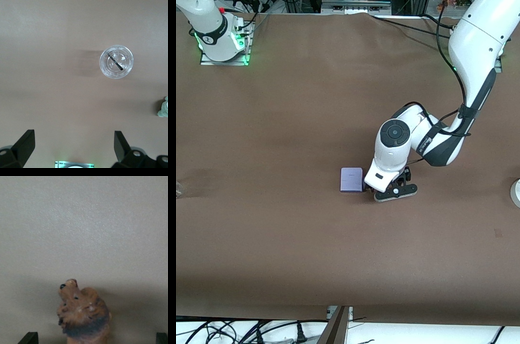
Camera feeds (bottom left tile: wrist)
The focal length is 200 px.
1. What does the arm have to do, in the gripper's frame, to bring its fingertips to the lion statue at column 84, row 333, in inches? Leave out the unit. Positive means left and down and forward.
0.3, -0.6, -1.0
